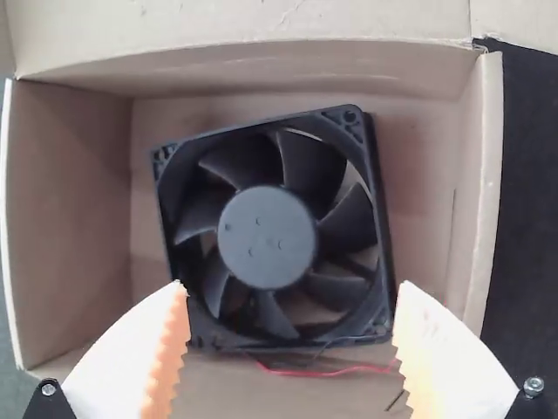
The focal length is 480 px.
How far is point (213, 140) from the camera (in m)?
0.191
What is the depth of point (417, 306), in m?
0.123
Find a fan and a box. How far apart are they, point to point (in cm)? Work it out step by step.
Fan: pixel (258, 185), depth: about 18.8 cm
Box: pixel (120, 78), depth: about 17.4 cm
Difference in the image plane: about 7.0 cm
Depth difference = 18.8 - 17.4 = 1.4 cm
Total distance = sqrt(difference in the image plane^2 + depth difference^2) = sqrt(7.0^2 + 1.4^2) = 7.1 cm
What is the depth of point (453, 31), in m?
0.106
